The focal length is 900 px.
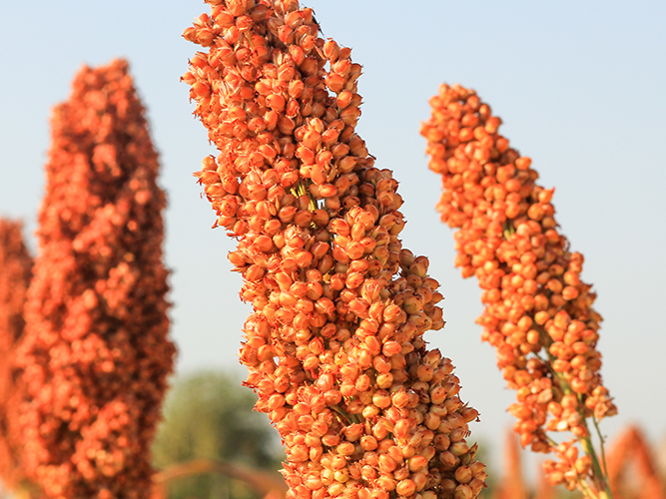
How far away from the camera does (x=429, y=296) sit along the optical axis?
2078 millimetres

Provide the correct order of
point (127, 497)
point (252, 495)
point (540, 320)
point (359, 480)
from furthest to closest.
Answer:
point (252, 495)
point (127, 497)
point (540, 320)
point (359, 480)

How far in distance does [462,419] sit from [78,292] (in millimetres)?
2689

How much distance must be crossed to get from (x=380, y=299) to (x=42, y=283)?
2.82 metres

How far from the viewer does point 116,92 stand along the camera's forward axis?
466 centimetres

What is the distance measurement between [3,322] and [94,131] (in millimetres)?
3345

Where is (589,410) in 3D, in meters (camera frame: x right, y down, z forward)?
(0.82, 0.52, 2.86)

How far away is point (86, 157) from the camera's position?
4549mm

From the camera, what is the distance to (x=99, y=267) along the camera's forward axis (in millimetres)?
4210

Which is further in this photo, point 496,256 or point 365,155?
point 496,256

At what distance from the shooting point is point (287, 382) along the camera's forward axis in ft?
6.73

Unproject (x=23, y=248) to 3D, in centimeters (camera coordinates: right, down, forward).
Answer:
(-258, -1, 762)

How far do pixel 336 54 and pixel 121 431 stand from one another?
8.06 feet

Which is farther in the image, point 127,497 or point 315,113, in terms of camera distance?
point 127,497

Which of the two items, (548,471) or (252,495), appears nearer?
(548,471)

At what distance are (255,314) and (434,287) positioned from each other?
1.38 feet

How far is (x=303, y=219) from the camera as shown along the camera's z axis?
205 cm

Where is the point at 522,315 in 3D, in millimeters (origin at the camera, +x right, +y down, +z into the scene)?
(600, 210, 2838)

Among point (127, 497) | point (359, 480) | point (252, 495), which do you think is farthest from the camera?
point (252, 495)

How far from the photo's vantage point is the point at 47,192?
4.55 metres

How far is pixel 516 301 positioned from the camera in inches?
112

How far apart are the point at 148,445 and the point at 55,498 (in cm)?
50

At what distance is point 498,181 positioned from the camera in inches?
115
